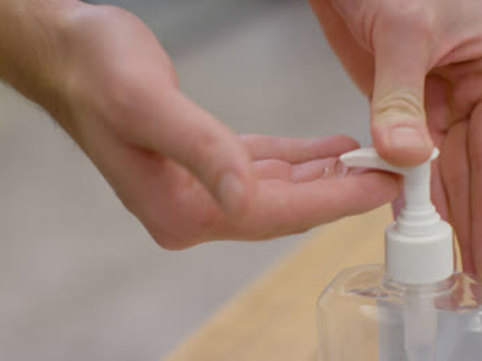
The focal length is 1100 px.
Operator: How far is the white pump nozzle @ x=412, y=224 from where the picture was taken (inches)? Tell me briefly.
Robot: Roughly 17.6 inches from the viewpoint.
